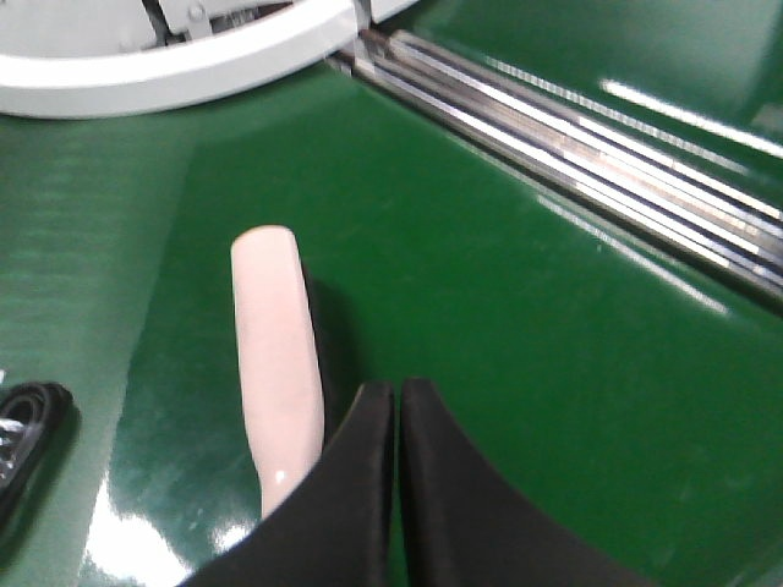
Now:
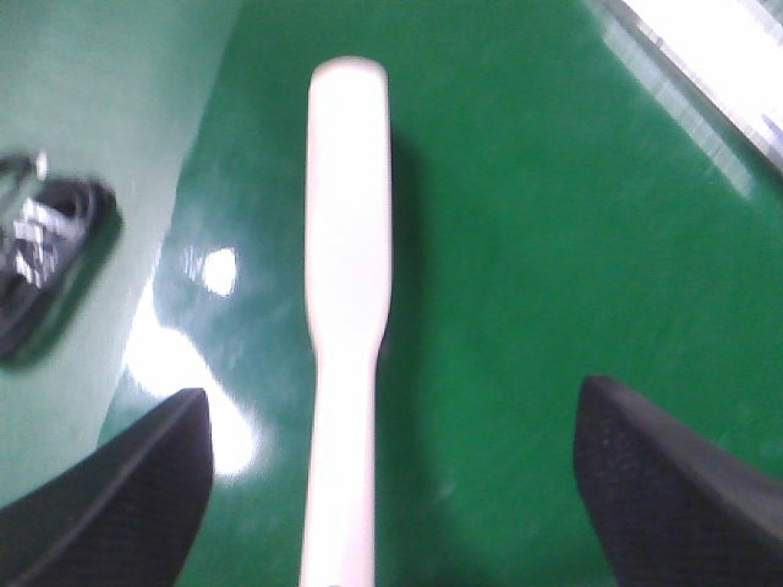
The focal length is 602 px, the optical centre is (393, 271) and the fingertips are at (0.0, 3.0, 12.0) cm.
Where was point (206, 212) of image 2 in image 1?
[155, 393]
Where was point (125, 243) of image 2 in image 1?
[82, 438]
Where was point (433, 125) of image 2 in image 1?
[352, 268]
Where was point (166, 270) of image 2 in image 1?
[122, 455]
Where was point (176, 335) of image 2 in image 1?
[135, 515]
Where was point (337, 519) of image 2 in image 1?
out of view
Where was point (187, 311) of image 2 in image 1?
[145, 489]
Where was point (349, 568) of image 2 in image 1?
out of view
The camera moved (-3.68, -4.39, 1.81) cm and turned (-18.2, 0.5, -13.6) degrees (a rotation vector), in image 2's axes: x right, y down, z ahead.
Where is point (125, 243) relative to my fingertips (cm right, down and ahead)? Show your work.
In image 1: (82, 438)
Lens distortion: small
Without the rotation = (82, 438) rotated by (18.2, -0.5, 13.6) degrees = (73, 168)
Disparity in y = 168 - 243 = -75 px
Pixels from centre = 168 - 271 = -103 px
Depth = (focal length · move down - pixels from centre · move ahead) / disparity = (602 · (-4.39) - (-103) · 1.81) / (-75) = (-2642.78 - (-186.43)) / (-75) = -2456.35 / (-75) = 32.8 cm
Right of the camera ≈ -14.4 cm
Down from the camera ≈ -1.5 cm
Offset = (right, down, depth) - fingertips = (-14.4, -1.5, 32.8) - (0.0, 3.0, 12.0) = (-14.4, -4.5, 20.8) cm
Between the fingers? no
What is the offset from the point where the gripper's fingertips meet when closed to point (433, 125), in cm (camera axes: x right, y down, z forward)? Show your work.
In image 1: (352, 268)
Lens distortion: small
Without the rotation = (352, 268) rotated by (18.2, -0.5, 13.6) degrees = (370, 60)
Disparity in y = 60 - 125 = -65 px
Pixels from centre = 60 - 271 = -211 px
Depth = (focal length · move down - pixels from centre · move ahead) / disparity = (602 · (-4.39) - (-211) · 1.81) / (-65) = (-2642.78 - (-381.91)) / (-65) = -2260.87 / (-65) = 34.8 cm
Right of the camera = (x - centre x) · depth / focal length = (433 - 393) · 34.8 / 602 = 2.3 cm
Down from the camera = (y - centre y) · depth / focal length = (125 - 271) · 34.8 / 602 = -8.4 cm
Offset = (right, down, depth) - fingertips = (2.3, -8.4, 34.8) - (0.0, 3.0, 12.0) = (2.3, -11.4, 22.8) cm
Between the fingers? no
